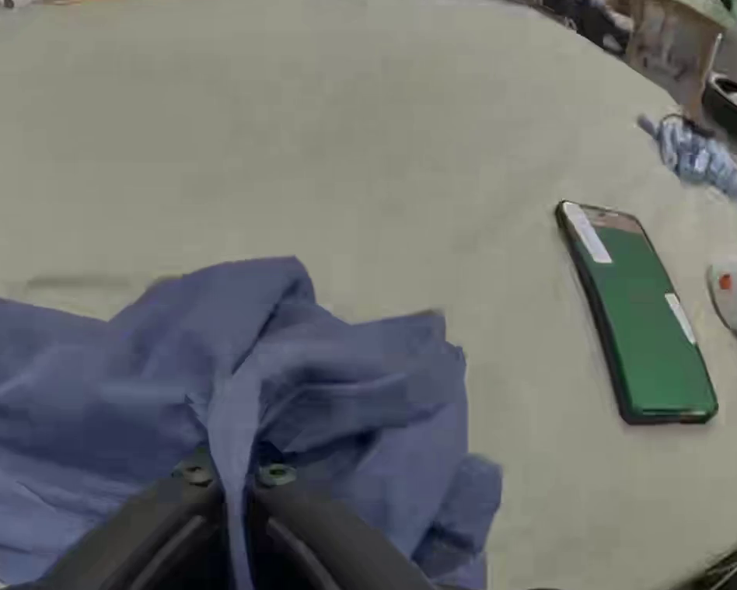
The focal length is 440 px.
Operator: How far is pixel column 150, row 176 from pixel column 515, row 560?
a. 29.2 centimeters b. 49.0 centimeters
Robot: a
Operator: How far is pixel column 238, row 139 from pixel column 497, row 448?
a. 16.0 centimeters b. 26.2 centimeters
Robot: b
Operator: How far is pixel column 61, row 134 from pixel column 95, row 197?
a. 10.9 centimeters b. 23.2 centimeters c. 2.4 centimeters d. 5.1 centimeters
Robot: a
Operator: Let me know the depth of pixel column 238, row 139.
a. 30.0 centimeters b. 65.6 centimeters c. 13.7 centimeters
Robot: a
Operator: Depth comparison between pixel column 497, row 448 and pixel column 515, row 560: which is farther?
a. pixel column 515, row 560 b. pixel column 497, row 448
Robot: b
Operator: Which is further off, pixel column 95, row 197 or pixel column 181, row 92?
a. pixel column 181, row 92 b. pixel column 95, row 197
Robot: a
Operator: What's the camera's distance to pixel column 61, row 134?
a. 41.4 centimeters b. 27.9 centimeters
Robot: b
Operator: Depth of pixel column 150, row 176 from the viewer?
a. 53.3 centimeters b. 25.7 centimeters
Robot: b
